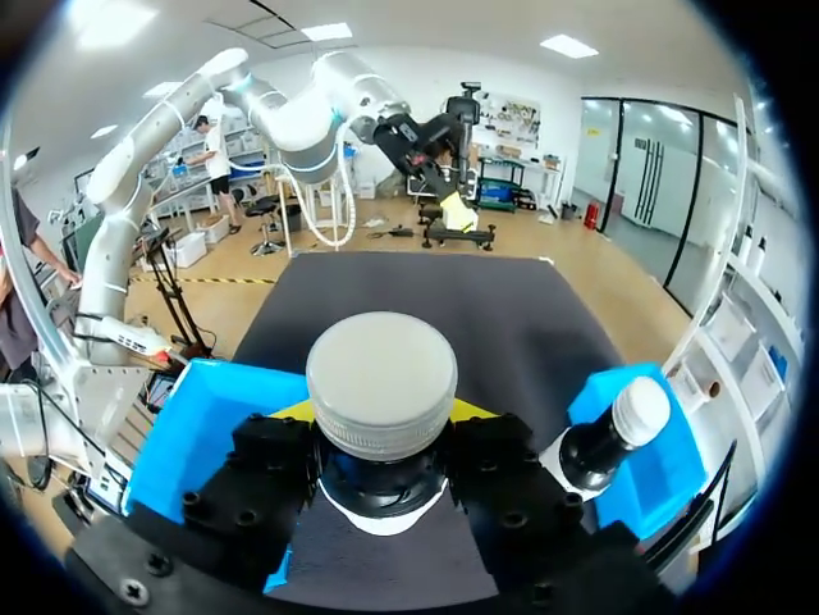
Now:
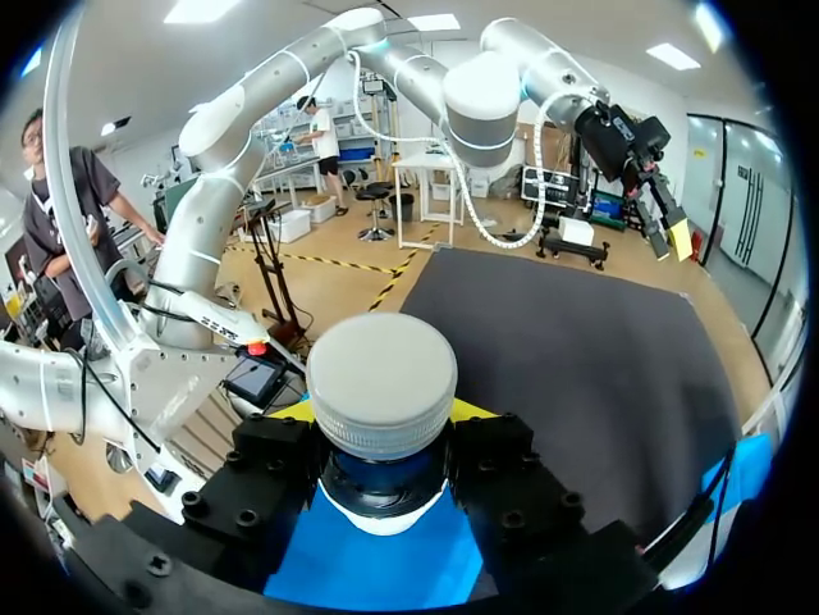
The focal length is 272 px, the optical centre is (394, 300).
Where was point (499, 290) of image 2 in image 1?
[340, 280]
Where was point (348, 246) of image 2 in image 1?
[243, 263]
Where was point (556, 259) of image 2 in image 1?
[441, 247]
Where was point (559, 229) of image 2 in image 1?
[443, 219]
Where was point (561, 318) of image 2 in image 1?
[392, 295]
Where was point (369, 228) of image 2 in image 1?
[260, 243]
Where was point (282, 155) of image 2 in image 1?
[176, 179]
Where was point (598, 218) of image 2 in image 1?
[486, 203]
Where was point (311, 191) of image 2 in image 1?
[205, 212]
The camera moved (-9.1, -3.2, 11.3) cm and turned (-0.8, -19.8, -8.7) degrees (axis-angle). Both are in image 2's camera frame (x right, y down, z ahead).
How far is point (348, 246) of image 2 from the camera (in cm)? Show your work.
Match in image 1: (243, 263)
Lens distortion: too large to triangulate
Depth: about 235.7 cm
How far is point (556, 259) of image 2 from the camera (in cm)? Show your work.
Match in image 1: (441, 247)
Lens distortion: too large to triangulate
Depth: about 207.2 cm
